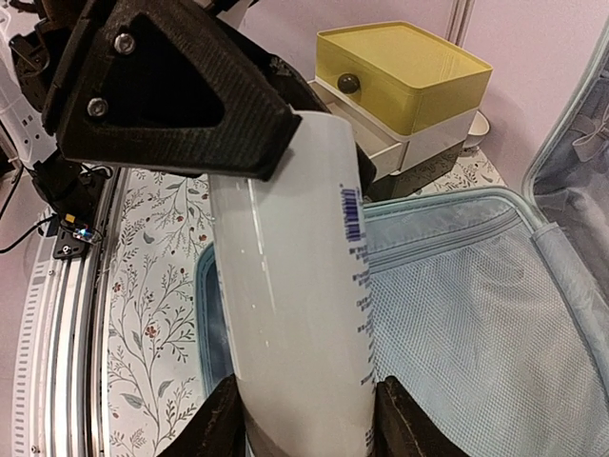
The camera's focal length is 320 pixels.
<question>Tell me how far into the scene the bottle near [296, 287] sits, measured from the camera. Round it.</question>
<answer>roughly 7 cm</answer>
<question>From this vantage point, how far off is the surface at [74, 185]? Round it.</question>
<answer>roughly 43 cm</answer>
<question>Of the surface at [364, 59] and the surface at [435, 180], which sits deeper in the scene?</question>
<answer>the surface at [435, 180]</answer>
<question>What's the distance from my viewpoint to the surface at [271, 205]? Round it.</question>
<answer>roughly 7 cm</answer>
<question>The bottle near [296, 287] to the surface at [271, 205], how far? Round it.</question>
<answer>roughly 2 cm</answer>
